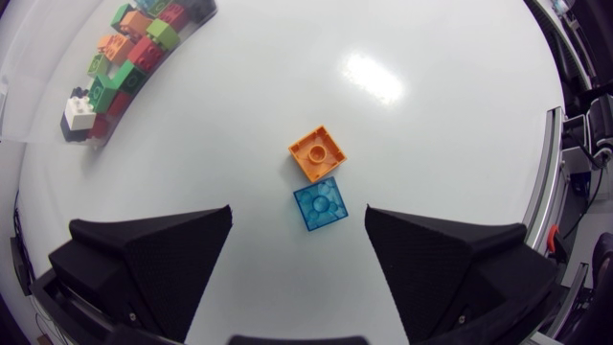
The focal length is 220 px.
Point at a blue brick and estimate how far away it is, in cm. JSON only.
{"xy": [318, 197], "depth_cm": 15.6}
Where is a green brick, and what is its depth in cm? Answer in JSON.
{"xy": [128, 80], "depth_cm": 17.1}
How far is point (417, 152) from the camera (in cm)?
17.8
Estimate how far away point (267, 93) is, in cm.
18.9
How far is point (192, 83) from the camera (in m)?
0.194
